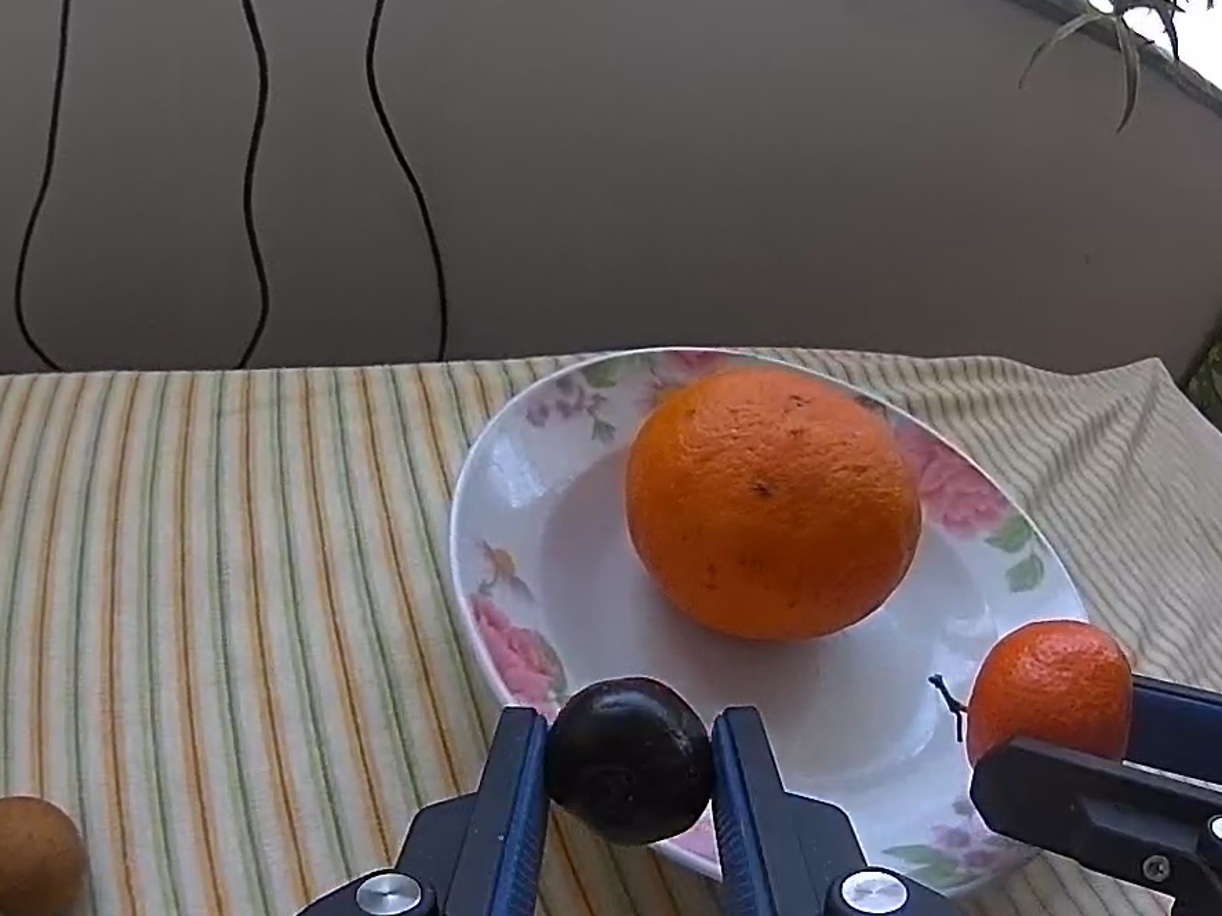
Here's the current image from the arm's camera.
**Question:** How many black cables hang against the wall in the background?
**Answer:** Three cables

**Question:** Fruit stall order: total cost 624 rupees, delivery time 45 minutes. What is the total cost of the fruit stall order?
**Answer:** 624 rupees

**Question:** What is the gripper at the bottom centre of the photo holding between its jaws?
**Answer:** A dark, round fruit

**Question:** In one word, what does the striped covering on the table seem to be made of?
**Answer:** Fabric

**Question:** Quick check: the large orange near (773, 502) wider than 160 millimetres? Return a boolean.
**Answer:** False

